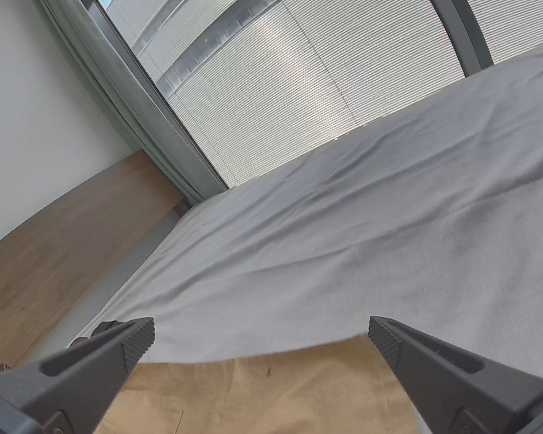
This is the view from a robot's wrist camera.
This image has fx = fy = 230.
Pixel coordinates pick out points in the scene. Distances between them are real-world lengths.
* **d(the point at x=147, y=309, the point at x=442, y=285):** 25.2 inches
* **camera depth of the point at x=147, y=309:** 21.7 inches
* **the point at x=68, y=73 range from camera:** 37.1 inches
